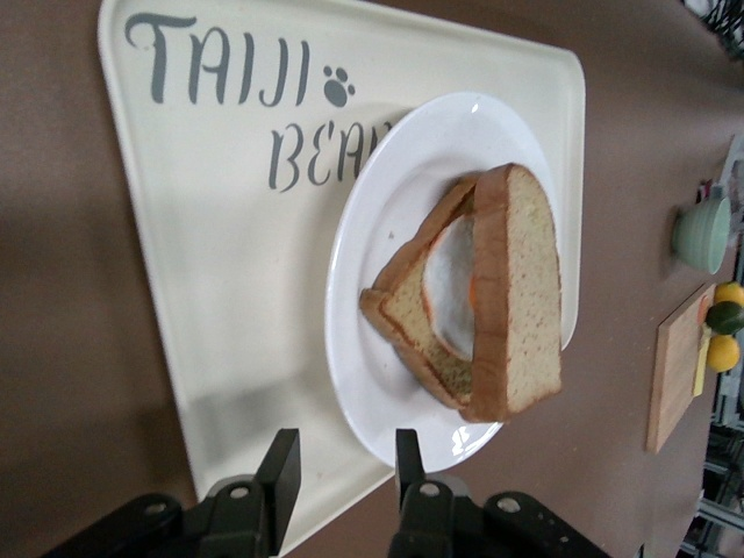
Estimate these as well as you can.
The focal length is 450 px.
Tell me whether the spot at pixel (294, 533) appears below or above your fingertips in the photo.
below
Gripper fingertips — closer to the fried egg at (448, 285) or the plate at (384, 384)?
the plate
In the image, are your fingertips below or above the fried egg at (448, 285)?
below
